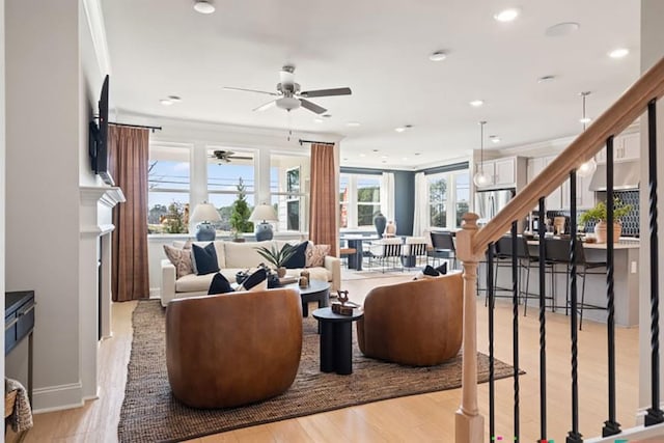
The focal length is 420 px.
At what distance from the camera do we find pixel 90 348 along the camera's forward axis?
8.95 ft

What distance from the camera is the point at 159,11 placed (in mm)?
3102

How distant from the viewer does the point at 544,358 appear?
4.52ft

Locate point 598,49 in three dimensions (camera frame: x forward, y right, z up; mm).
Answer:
(3686, 2355, 1524)

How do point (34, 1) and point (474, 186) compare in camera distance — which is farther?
point (474, 186)

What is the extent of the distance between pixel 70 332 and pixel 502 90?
4899 mm

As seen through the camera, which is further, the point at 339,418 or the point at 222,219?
the point at 222,219

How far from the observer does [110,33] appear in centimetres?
345

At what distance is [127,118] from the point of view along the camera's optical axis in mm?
6156

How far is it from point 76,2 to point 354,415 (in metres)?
3.01

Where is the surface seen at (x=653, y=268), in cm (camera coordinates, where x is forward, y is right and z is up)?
(107, 83, -12)

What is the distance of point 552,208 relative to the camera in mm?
7949

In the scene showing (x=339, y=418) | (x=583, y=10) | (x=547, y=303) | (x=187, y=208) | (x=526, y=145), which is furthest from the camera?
(x=526, y=145)

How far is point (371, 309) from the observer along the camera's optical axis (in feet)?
11.0

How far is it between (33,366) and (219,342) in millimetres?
1156

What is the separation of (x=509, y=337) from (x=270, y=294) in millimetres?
2670

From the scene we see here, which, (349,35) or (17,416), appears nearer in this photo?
(17,416)

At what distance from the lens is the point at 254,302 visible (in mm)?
2490

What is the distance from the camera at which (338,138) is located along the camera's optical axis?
7.62 metres

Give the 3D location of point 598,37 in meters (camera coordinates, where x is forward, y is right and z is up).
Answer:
(3.45, 2.21, 1.52)

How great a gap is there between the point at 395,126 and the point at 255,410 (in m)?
5.34

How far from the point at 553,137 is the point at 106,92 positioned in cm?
736

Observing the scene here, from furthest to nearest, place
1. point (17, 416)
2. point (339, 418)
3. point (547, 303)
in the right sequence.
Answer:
1. point (547, 303)
2. point (339, 418)
3. point (17, 416)
